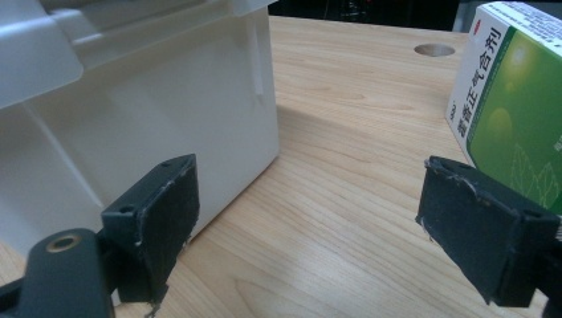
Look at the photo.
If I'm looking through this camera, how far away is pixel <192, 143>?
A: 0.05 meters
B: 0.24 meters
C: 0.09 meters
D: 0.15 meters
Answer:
D
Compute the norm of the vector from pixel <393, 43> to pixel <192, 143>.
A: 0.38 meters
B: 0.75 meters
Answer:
A
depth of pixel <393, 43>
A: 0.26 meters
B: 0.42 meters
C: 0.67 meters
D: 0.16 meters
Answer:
B
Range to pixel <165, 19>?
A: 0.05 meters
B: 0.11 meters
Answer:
B
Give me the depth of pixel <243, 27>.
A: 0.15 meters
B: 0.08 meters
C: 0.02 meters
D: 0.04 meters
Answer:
A
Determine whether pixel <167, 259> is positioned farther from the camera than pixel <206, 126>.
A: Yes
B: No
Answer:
B
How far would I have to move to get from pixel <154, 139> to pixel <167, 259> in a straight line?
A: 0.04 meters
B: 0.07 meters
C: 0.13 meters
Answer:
B
